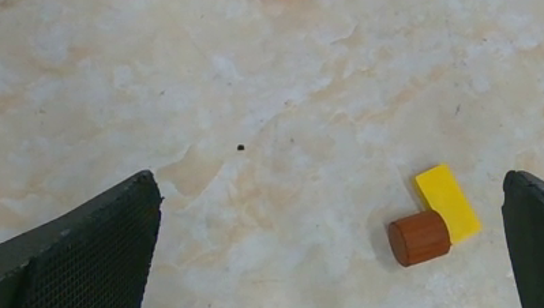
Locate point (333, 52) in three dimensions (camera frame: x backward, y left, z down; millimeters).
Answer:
(-415, -44, -73)

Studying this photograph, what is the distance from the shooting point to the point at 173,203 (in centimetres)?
37.6

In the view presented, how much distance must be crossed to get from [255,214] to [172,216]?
2.00 inches

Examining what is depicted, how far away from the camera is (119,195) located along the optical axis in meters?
0.13

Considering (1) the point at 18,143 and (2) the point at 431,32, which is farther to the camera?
(2) the point at 431,32

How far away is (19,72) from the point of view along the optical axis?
39.1cm

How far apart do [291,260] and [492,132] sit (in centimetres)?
17.0

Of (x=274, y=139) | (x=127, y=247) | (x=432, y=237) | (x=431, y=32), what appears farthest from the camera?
(x=431, y=32)

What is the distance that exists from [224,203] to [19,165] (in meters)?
0.12

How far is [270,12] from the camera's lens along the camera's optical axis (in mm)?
419

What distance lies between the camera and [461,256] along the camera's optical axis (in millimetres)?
381

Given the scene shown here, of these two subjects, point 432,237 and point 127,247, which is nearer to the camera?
point 127,247

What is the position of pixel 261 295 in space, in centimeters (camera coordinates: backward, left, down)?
(-36.4, 0.5, 8.4)

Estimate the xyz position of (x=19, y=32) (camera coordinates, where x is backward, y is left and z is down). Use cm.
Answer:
(-39.9, 16.5, -8.1)

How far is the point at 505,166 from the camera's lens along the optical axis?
0.40 m

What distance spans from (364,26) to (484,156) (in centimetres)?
12.7

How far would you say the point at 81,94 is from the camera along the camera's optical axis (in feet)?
1.28

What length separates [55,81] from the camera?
0.39 m

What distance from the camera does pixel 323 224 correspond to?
380 mm

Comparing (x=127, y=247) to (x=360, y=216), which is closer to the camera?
(x=127, y=247)

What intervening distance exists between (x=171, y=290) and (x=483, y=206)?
0.686 ft

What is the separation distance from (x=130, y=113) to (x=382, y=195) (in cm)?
17.2

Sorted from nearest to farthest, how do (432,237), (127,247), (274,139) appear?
(127,247) → (432,237) → (274,139)
